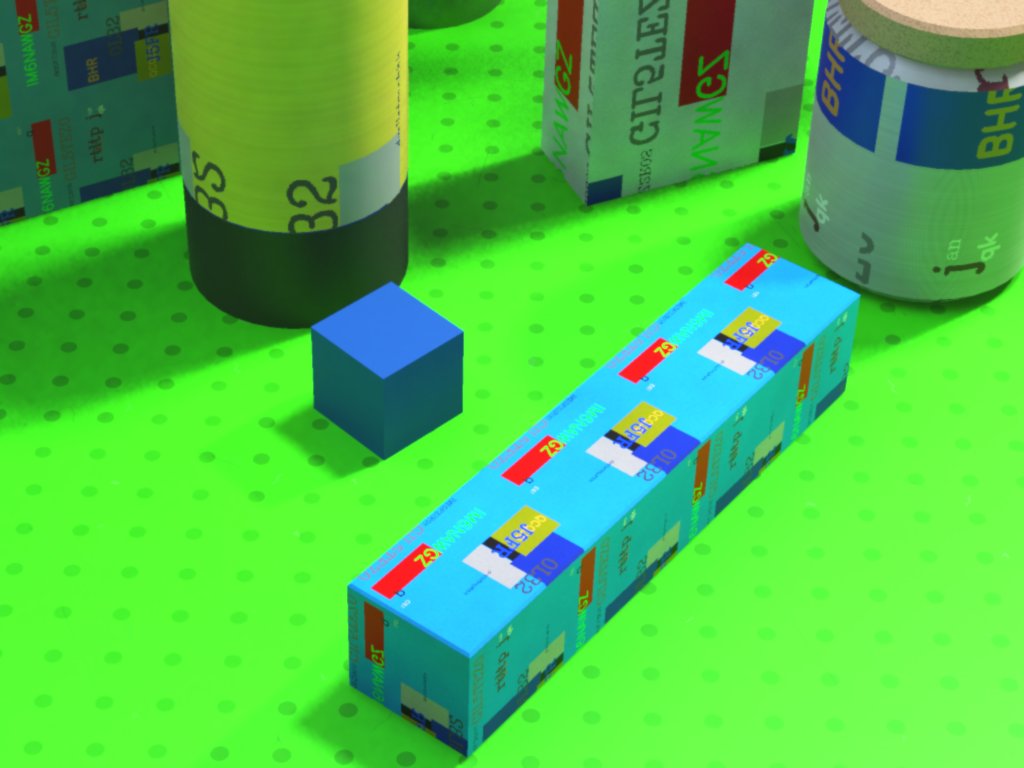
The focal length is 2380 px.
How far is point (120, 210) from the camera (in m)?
0.847
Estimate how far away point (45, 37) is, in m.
0.800
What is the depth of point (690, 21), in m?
0.822
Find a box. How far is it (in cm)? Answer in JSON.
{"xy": [596, 498], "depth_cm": 68.0}
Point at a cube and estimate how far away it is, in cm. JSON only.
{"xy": [387, 370], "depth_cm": 73.2}
